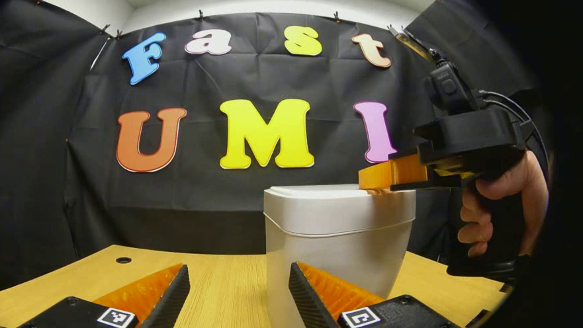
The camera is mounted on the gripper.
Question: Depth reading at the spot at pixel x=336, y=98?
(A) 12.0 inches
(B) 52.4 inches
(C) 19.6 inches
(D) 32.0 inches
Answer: D

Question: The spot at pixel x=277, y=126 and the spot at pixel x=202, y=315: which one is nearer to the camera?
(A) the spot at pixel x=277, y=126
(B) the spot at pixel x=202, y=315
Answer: B

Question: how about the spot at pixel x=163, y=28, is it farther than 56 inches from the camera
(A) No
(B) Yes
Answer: A

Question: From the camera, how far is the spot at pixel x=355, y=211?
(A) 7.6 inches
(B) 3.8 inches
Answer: A

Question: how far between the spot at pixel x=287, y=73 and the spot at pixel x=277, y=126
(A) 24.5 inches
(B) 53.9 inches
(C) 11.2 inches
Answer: C

